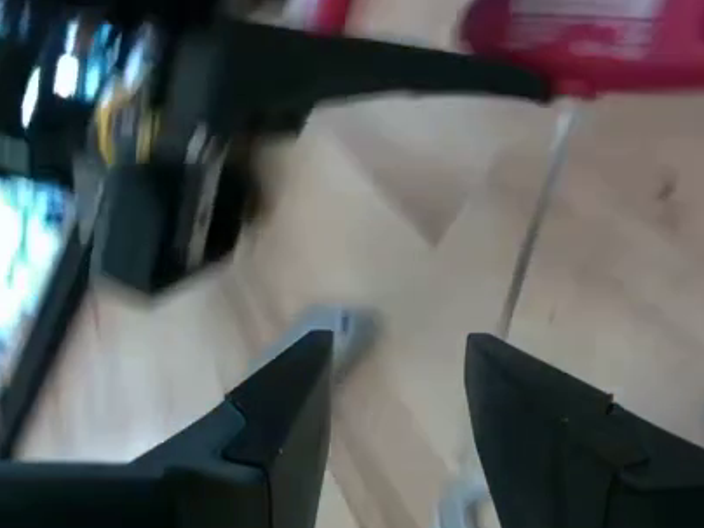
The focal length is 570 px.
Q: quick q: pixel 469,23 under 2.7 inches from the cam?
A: No.
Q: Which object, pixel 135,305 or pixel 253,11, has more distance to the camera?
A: Pixel 135,305.
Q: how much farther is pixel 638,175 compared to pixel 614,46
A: Roughly 1.1 inches.
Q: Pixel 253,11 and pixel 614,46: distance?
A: Roughly 3.6 inches.
